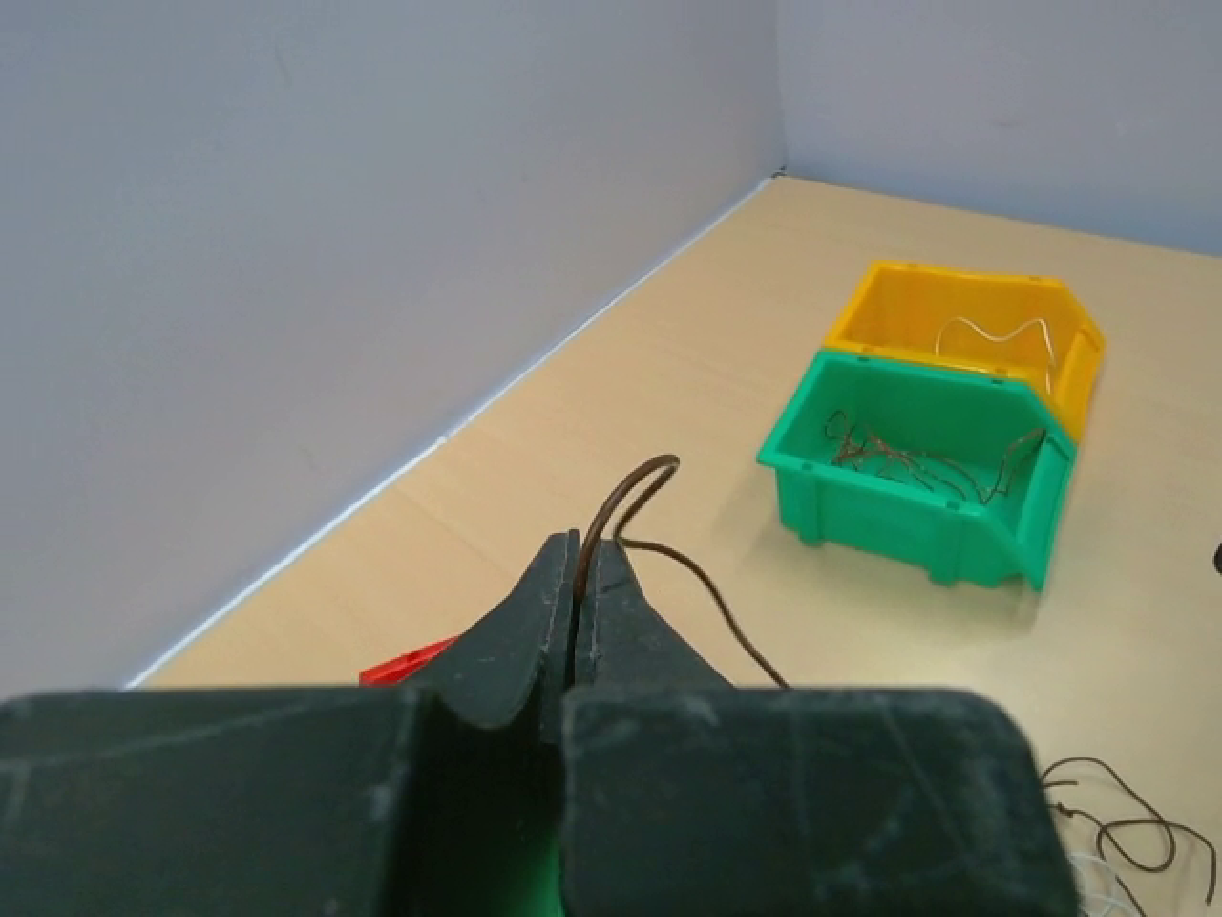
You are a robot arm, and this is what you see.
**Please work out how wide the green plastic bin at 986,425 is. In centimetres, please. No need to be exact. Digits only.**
13

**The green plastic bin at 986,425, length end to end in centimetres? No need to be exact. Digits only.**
19

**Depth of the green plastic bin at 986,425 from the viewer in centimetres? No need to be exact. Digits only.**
51

